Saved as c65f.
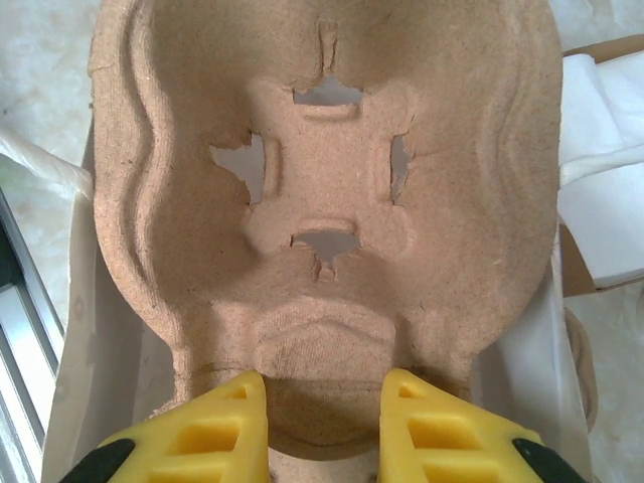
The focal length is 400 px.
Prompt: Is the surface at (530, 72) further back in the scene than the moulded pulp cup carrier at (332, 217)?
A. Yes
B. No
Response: B.

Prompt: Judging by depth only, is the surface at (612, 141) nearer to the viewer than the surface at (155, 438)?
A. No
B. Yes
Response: A.

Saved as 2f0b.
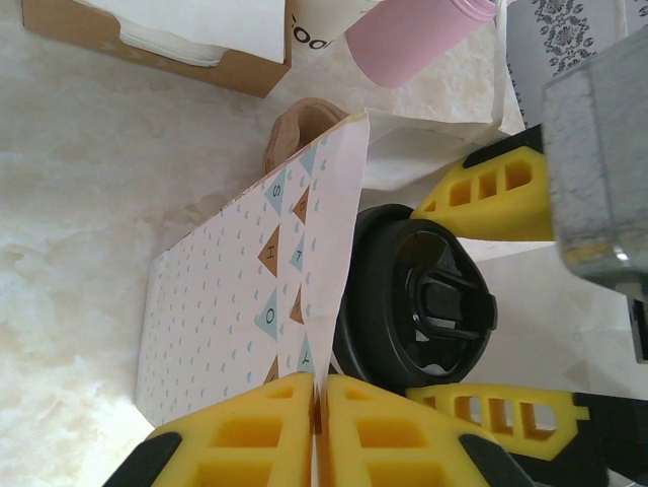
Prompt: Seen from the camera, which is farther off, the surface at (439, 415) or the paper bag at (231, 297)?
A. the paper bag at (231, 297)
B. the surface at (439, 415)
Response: A.

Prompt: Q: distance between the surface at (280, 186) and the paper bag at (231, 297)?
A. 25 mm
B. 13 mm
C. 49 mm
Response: C.

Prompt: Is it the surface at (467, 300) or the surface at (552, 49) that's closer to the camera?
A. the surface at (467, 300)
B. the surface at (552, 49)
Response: A.

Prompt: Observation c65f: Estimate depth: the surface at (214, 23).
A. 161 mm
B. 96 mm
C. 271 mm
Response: B.

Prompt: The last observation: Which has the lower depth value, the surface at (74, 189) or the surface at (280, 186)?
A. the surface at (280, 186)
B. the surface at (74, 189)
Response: A.

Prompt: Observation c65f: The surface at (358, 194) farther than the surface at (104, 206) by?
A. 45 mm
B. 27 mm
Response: A.

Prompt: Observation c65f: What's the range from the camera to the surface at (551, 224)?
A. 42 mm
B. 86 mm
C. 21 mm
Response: B.

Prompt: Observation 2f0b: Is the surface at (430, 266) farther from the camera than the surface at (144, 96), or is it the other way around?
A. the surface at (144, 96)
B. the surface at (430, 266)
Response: A.

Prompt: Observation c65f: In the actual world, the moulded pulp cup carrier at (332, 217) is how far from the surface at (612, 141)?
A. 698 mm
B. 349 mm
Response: B.

